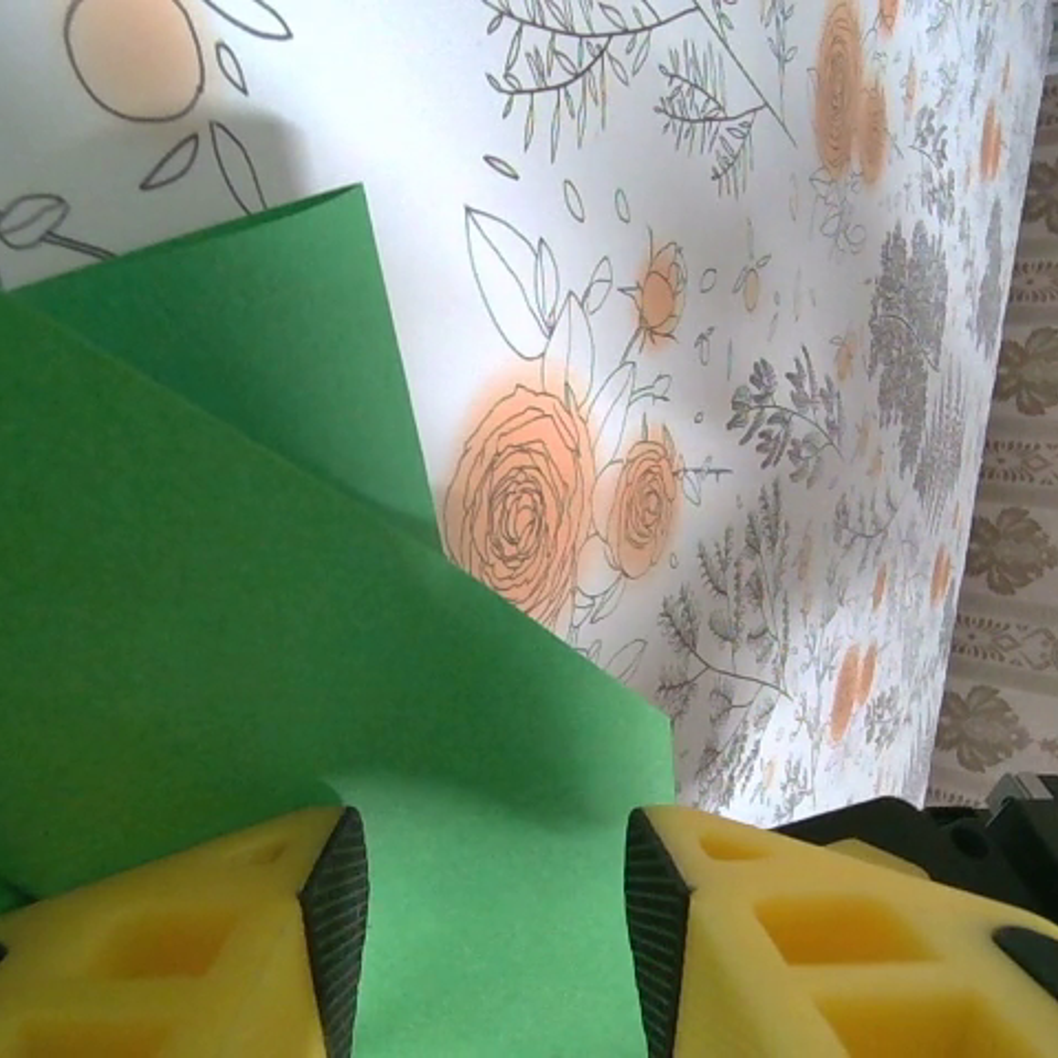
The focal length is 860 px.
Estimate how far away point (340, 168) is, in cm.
9.0
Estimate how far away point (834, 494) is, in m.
0.280
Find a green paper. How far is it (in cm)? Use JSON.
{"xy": [258, 318], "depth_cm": 8.4}
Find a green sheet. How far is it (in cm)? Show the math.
Pixel: (91, 638)
Opposite edges: (48, 890), (283, 456)
Size in pixels = √((283 − 48)² + (890 − 456)²) = 494 px
Physical size ≈ 4.3 cm
Distance from the camera = focal length × physical size / size in pixels = 860 × 4.3 / 494 = 7.5 cm
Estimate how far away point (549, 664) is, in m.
0.107
